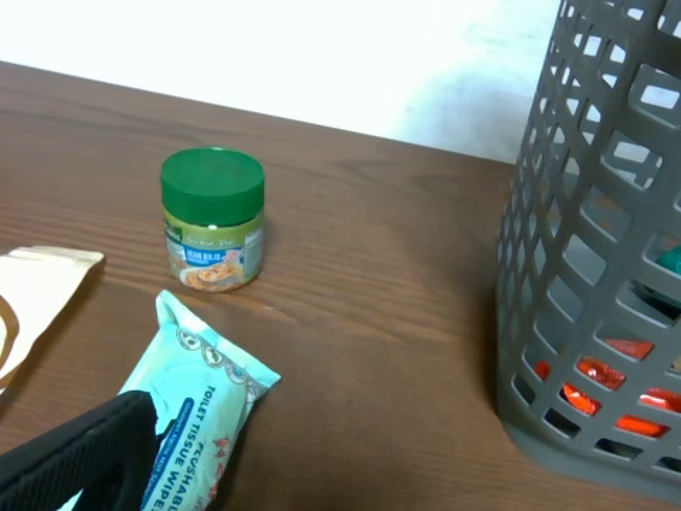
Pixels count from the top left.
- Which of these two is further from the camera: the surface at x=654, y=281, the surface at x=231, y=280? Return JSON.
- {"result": "surface at x=231, y=280"}
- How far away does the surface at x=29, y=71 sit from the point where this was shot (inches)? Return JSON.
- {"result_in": 24}
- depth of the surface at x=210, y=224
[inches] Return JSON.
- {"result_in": 12}
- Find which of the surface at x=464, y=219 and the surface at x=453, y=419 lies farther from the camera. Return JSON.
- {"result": "surface at x=464, y=219"}
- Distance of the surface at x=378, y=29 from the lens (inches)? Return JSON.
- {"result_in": 21}
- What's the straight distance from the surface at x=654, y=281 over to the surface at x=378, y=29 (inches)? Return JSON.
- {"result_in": 18}
